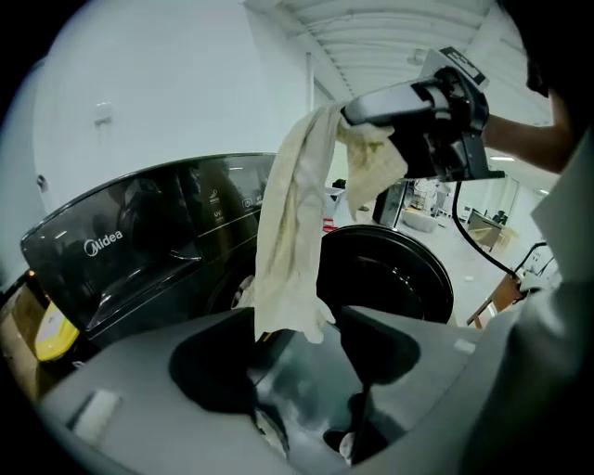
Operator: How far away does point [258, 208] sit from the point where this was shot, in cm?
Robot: It's roughly 22.7 cm from the lens.
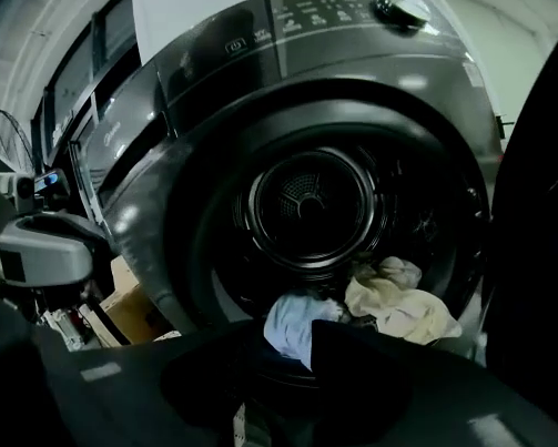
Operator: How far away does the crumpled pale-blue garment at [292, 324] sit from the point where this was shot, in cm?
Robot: It's roughly 25.9 cm from the lens.
